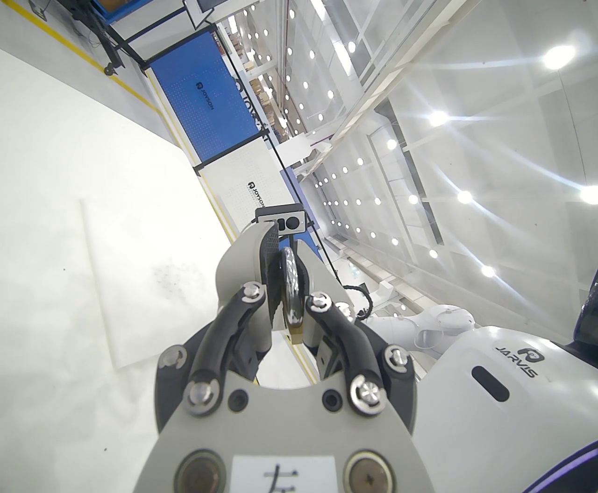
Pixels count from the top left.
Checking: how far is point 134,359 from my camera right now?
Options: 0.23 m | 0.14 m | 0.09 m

0.23 m

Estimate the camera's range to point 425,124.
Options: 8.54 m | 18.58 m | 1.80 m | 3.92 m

3.92 m

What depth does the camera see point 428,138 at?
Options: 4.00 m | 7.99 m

4.00 m

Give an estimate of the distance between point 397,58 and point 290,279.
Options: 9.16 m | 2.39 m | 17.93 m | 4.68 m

4.68 m

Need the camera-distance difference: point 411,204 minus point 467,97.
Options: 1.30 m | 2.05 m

2.05 m

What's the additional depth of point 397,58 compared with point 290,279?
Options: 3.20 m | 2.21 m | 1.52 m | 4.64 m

3.20 m

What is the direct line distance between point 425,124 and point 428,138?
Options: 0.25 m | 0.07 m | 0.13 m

0.25 m

